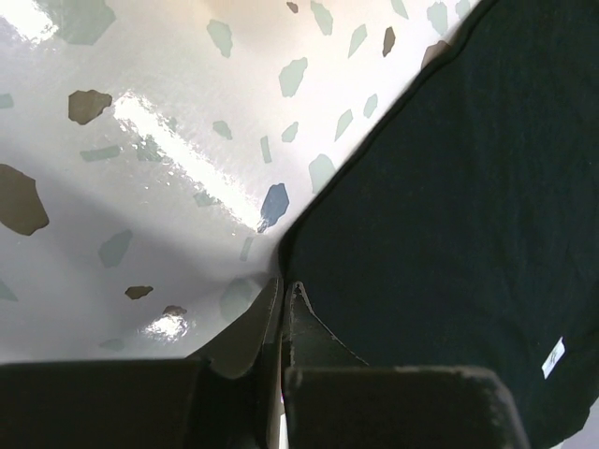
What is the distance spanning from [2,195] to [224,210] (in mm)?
65

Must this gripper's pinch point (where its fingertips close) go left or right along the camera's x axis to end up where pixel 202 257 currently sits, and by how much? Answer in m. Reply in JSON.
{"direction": "left", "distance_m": 0.031}

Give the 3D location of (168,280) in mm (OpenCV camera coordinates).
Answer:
(-50, 19, 133)

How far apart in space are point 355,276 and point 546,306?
29.7 centimetres

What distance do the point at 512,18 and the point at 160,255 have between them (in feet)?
0.767

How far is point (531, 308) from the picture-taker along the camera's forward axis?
35.0cm

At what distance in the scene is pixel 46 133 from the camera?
0.328ft

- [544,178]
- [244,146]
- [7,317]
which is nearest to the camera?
[7,317]

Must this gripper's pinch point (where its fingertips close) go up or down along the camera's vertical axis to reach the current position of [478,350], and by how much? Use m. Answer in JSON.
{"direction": "down", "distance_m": 0.079}

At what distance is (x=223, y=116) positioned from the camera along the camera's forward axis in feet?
0.420

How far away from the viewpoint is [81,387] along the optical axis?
3.2 cm

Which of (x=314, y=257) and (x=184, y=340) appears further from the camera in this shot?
(x=314, y=257)

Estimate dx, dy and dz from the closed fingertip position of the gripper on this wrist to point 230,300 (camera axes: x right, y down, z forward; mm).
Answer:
(-23, 6, 3)

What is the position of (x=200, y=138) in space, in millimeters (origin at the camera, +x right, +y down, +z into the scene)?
(-36, -31, 126)

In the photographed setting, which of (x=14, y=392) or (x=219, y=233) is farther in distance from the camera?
(x=219, y=233)

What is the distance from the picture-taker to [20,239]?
0.103 meters

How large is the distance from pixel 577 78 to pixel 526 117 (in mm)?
76

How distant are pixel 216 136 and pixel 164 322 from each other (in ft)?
0.235

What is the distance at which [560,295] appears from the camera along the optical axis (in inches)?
15.40

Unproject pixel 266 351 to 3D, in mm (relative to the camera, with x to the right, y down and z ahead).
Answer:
(-9, 27, 80)

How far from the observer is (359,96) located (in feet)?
0.531

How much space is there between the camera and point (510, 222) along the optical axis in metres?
0.278

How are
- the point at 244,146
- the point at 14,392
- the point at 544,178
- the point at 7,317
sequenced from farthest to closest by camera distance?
the point at 544,178, the point at 244,146, the point at 7,317, the point at 14,392

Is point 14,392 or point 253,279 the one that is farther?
point 253,279

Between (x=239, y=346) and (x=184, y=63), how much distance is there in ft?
0.294

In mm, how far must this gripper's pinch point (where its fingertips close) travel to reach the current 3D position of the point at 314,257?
26

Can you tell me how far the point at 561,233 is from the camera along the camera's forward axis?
34.8 centimetres
